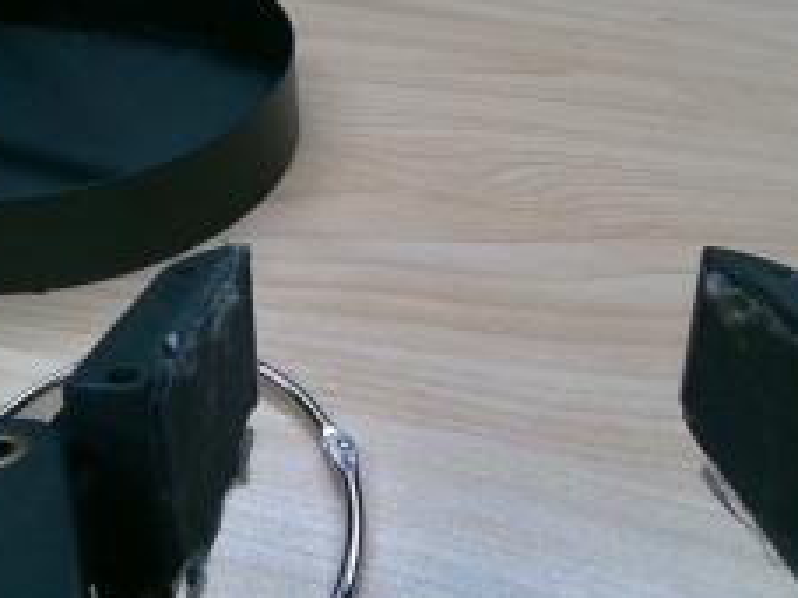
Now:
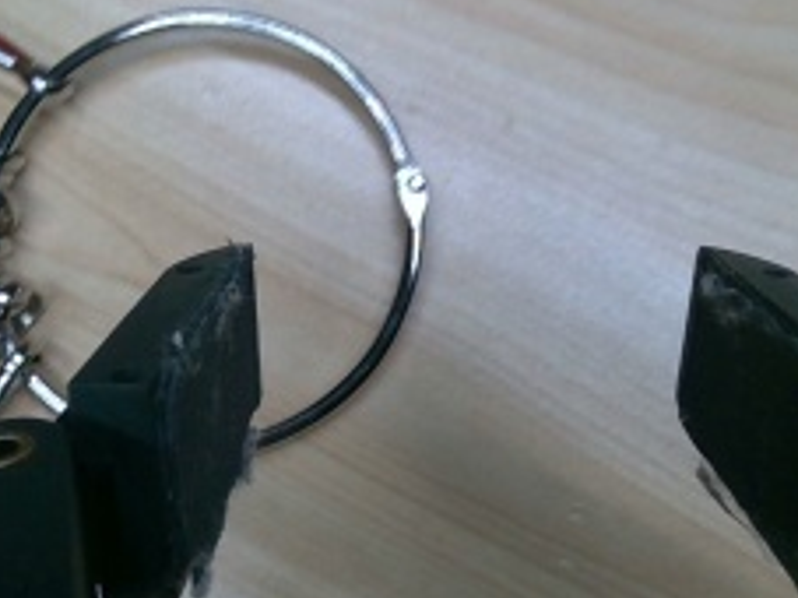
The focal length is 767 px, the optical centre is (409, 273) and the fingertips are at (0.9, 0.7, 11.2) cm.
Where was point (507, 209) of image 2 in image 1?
[429, 454]
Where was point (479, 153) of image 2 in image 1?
[392, 415]
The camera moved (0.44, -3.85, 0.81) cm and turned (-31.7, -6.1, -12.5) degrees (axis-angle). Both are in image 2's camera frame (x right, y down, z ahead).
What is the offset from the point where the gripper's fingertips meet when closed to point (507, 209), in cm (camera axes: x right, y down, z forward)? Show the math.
Same point in image 1: (429, 454)
Lens distortion: small
With the camera's turn undone = (429, 454) rotated by (31.7, 6.1, 12.5) degrees = (521, 30)
Disparity in y = 30 − 209 = -179 px
Pixels from centre = 30 − 273 = -243 px
Depth = (focal length × move down − pixels from centre × move ahead) / disparity = (767 × (-3.85) − (-243) × 0.81) / (-179) = (-2952.95 − (-196.83)) / (-179) = -2756.12 / (-179) = 15.4 cm
Right of the camera = (x − centre x) × depth / focal length = (507 − 409) × 15.4 / 767 = 2.0 cm
Down from the camera = (y − centre y) × depth / focal length = (209 − 273) × 15.4 / 767 = -1.3 cm
From the fingertips = (right, down, depth) − fingertips = (2.0, -1.3, 15.4) − (0.9, 0.7, 11.2) = (1.1, -2.0, 4.2) cm
Would closing now pinch that exact spot? no
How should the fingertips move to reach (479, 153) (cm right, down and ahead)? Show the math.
Same point in image 1: (392, 415)
Lens distortion: small
With the camera's turn undone = (392, 415) rotated by (31.7, 6.1, 12.5) degrees = (494, -20)
Disparity in y = -20 − 153 = -173 px
Pixels from centre = -20 − 273 = -293 px
Depth = (focal length × move down − pixels from centre × move ahead) / disparity = (767 × (-3.85) − (-293) × 0.81) / (-173) = (-2952.95 − (-237.33)) / (-173) = -2715.62 / (-173) = 15.7 cm
Right of the camera = (x − centre x) × depth / focal length = (479 − 409) × 15.7 / 767 = 1.4 cm
Down from the camera = (y − centre y) × depth / focal length = (153 − 273) × 15.7 / 767 = -2.5 cm
From the fingertips = (right, down, depth) − fingertips = (1.4, -2.5, 15.7) − (0.9, 0.7, 11.2) = (0.5, -3.2, 4.5) cm
Would closing now pinch that exact spot? no
